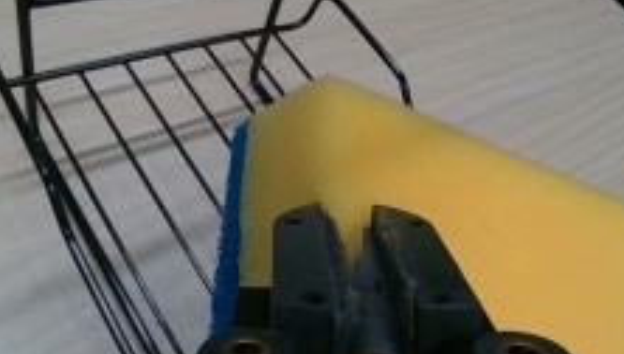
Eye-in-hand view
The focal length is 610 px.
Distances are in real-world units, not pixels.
### The spot at pixel column 237, row 23 from the spot at pixel column 282, row 80, distance?
approx. 4 cm

### I'm trying to tell which is farther from the camera, the spot at pixel column 282, row 80 or the spot at pixel column 240, row 254.
the spot at pixel column 282, row 80

### Between the spot at pixel column 504, row 43 and the spot at pixel column 178, row 341, how far is it?
approx. 28 cm

### distance from the spot at pixel column 240, row 254 to the spot at pixel column 80, row 144?
approx. 13 cm

### How far into the scene is the spot at pixel column 504, row 43, counting from the camera?
approx. 39 cm

